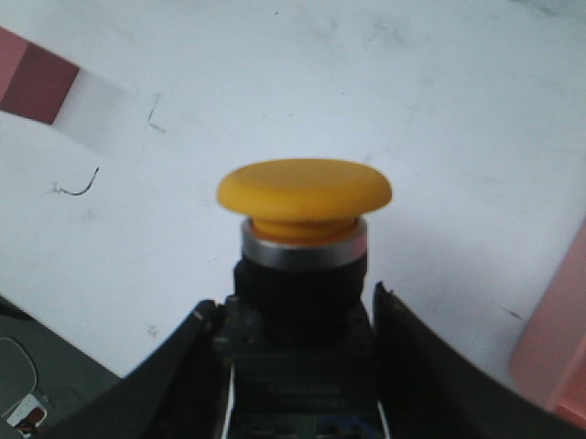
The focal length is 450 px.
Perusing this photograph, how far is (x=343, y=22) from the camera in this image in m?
0.359

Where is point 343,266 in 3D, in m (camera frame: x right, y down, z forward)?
(0.011, 0.012, 0.094)

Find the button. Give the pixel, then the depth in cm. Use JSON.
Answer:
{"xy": [304, 197], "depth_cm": 8.8}

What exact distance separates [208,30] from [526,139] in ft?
0.867

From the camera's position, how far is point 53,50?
16.08 inches

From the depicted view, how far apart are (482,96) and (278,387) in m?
0.304

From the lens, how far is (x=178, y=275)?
37.5cm

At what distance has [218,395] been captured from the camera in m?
0.073

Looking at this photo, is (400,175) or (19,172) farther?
(19,172)

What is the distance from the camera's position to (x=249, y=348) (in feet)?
0.309

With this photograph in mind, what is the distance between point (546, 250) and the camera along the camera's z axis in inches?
12.57

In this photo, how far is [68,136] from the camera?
15.79 inches

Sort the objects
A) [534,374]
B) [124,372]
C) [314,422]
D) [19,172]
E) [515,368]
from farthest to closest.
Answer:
[19,172] > [124,372] > [515,368] > [534,374] > [314,422]

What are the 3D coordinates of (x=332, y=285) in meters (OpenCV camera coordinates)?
(0.009, 0.016, 0.095)

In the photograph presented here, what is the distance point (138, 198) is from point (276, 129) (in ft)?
0.434

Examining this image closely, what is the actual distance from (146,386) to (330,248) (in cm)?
4.2

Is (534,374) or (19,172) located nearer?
(534,374)

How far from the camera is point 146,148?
38.6 centimetres
